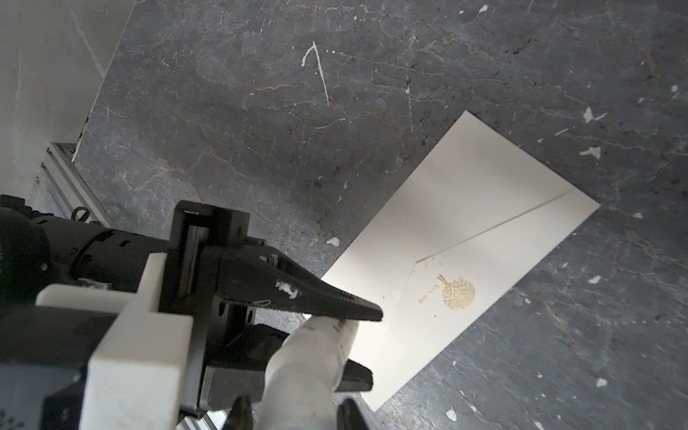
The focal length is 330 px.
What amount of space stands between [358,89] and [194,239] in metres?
0.230

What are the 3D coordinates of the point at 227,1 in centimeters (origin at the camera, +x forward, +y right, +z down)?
(39.8, -14.8, -24.9)

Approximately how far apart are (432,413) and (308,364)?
20.9cm

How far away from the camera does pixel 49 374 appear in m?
0.059

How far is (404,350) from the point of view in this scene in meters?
0.276

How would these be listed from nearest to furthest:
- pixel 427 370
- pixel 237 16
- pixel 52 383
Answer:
1. pixel 52 383
2. pixel 427 370
3. pixel 237 16

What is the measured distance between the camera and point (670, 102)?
240 millimetres

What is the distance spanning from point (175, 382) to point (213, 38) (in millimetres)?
435

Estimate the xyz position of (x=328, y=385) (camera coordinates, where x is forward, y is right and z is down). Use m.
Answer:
(0.098, -0.005, 0.049)

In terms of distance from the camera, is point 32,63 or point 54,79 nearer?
point 32,63

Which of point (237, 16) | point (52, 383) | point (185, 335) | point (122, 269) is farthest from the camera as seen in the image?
point (237, 16)

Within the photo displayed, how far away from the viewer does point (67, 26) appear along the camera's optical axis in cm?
48.6

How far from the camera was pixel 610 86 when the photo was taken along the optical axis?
25.2 centimetres

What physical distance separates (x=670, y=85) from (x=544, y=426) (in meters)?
0.222

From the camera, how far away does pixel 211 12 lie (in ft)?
1.335

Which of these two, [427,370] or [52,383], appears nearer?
[52,383]

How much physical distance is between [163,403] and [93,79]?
2.290 ft

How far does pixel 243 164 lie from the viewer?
14.27 inches

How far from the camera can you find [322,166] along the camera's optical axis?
0.325m

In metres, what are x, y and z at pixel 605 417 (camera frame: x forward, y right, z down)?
(0.232, 0.165, 0.122)

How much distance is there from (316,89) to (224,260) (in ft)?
0.806

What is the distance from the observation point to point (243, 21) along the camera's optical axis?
1.263 ft

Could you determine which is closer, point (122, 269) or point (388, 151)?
point (122, 269)
